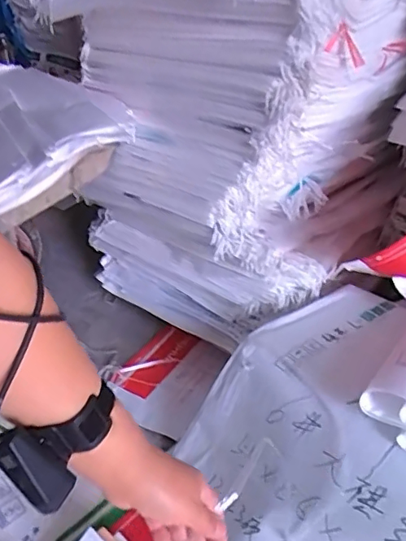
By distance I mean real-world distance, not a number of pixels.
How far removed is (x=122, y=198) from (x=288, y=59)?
495 mm

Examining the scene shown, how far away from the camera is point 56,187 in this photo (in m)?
1.04

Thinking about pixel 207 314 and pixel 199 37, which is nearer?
pixel 199 37

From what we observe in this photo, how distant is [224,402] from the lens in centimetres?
95.7

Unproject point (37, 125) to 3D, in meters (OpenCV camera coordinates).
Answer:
(-0.318, -0.278, 0.989)

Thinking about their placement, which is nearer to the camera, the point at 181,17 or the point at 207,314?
the point at 181,17

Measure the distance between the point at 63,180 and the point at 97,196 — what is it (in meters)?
0.21

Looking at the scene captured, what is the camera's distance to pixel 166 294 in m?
1.26

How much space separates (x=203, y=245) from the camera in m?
1.13

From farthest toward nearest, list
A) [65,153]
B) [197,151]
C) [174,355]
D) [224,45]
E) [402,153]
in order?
1. [174,355]
2. [402,153]
3. [197,151]
4. [224,45]
5. [65,153]

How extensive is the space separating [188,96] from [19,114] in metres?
0.35

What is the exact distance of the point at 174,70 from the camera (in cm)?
104.6

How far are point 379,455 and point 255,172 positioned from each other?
491 mm

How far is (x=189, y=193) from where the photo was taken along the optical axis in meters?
1.02

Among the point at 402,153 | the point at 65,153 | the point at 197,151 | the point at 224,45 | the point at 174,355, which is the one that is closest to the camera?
the point at 65,153

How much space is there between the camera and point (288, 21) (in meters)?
0.83

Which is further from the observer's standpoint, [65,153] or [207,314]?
[207,314]

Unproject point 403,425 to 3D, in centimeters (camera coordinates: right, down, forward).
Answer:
(27.7, 21.4, 76.2)

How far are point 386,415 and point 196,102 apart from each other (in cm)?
63.6

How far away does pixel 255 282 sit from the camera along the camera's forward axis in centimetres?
107.2

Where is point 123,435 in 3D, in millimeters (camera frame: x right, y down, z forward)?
(-69, 142, 459)

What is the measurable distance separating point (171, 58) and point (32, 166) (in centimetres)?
38.8

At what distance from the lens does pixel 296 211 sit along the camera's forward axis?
107.0 centimetres
